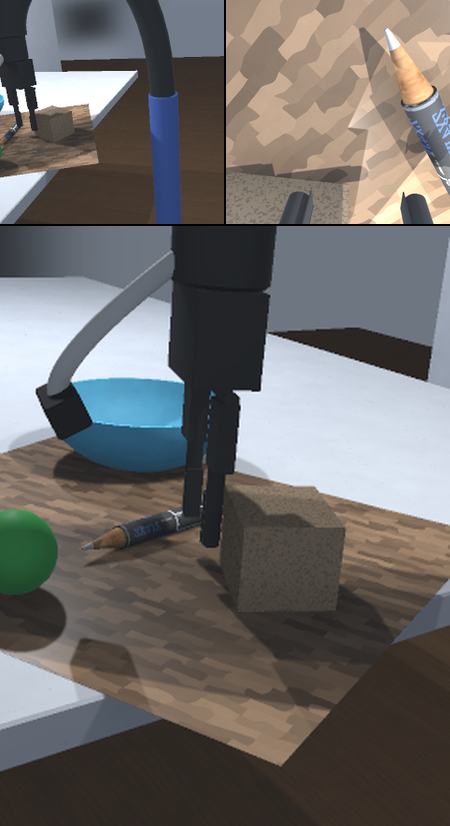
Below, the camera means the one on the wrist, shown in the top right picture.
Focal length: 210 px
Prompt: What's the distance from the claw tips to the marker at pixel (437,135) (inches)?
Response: About 2 inches straight-line.

